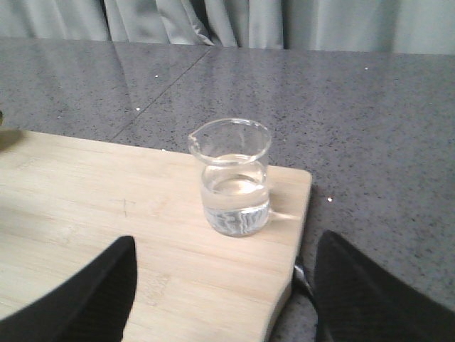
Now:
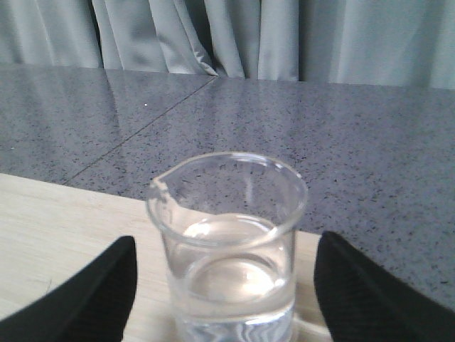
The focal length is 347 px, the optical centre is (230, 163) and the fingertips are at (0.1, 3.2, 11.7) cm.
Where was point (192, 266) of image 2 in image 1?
[213, 182]
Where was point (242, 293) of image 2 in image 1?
[240, 193]
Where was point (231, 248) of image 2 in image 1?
[234, 167]
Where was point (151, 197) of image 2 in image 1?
[189, 145]
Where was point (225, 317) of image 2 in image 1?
[231, 209]
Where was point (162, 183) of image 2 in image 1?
[193, 137]
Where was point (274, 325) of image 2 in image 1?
[259, 213]
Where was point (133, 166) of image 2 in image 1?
[156, 128]
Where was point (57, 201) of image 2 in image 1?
[113, 154]
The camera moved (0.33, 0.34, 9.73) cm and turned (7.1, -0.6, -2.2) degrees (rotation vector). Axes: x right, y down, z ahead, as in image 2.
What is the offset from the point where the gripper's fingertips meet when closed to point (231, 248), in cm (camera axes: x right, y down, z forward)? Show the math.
Match in image 1: (234, 167)
Lens distortion: small
Corrected for the turn = (234, 167) rotated by (-7.1, 0.6, 2.2) degrees = (237, 211)
Parallax in y = 211 - 248 = -37 px
Pixels from centre = 211 - 163 = 48 px
Depth = (focal length * move down - pixels from centre * move ahead) / parallax = (347 * 0.34 - 48 * 9.73) / (-37) = (117.98 - 467.04) / (-37) = -349.06 / (-37) = 9.4 cm
Right of the camera = (x - centre x) * depth / focal length = (231 - 230) * 9.4 / 347 = 0.0 cm
Down from the camera = (y - centre y) * depth / focal length = (248 - 163) * 9.4 / 347 = 2.3 cm
Offset = (right, down, depth) - fingertips = (0.0, 2.3, 9.4) - (0.1, 3.2, 11.7) = (-0.1, -0.9, -2.3) cm
If I closed now, would that point be between the fingertips? maybe
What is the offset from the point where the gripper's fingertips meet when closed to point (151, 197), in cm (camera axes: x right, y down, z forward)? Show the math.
Match in image 1: (189, 145)
Lens distortion: small
Corrected for the turn = (189, 145) rotated by (-7.1, 0.6, 2.2) degrees = (193, 187)
Parallax in x = 193 - 151 = 42 px
Pixels from centre = 193 - 230 = -37 px
Depth = (focal length * move right - pixels from centre * move ahead) / parallax = (347 * 0.33 - (-37) * 9.73) / 42 = (114.51 - (-360.01)) / 42 = 474.52 / 42 = 11.3 cm
Right of the camera = (x - centre x) * depth / focal length = (151 - 230) * 11.3 / 347 = -2.6 cm
Down from the camera = (y - centre y) * depth / focal length = (197 - 163) * 11.3 / 347 = 1.1 cm
Offset = (right, down, depth) - fingertips = (-2.6, 1.1, 11.3) - (0.1, 3.2, 11.7) = (-2.7, -2.1, -0.4) cm
If I closed now, would that point be between the fingertips? no
